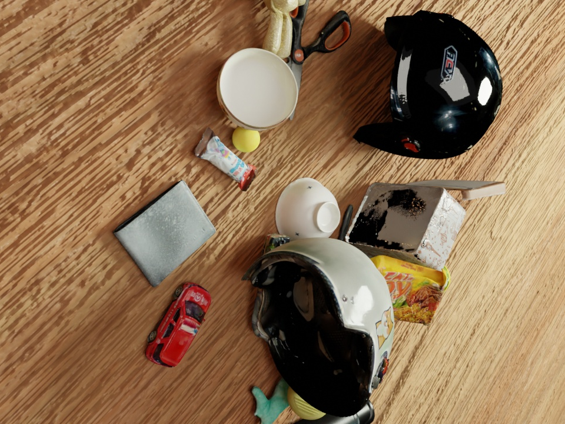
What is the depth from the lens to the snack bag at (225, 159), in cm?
77.7
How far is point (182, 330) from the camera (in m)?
0.73
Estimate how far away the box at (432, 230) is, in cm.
96.3
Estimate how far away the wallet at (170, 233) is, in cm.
73.6
